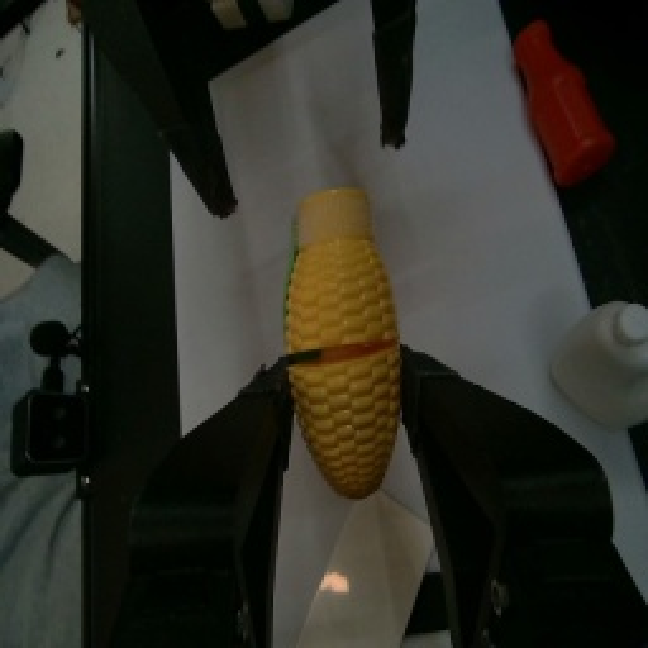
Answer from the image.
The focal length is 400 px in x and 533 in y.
Guess how far the yellow corn cob at pixel <345, 355> is from the lens. In centimeters, please.
Roughly 11.7 cm.
The spot at pixel <502, 234> or the spot at pixel <191, 312>, which one's closer?
The spot at pixel <502, 234>.
please estimate depth for the spot at pixel <87, 623>
In centimeters, please.
Roughly 29.8 cm.
What is the depth separation between the spot at pixel <553, 289> and the spot at pixel <289, 84>, the farther of the two, in centimeters?
Roughly 12.0 cm.
From this vantage point, how far off is the spot at pixel <467, 616>, in centimeters?
Roughly 9.8 cm.
is the camera less than 30 cm away from the spot at pixel <39, 542>
No.
What is the direct line distance between the yellow corn cob at pixel <345, 355> and the spot at pixel <467, 616>, in centimeters?
Roughly 5.9 cm.
